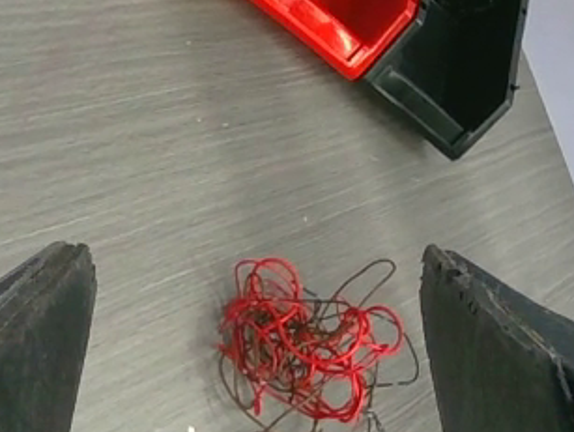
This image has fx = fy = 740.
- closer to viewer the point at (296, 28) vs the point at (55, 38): point at (55, 38)
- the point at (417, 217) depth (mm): 618
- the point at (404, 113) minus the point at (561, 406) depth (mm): 514
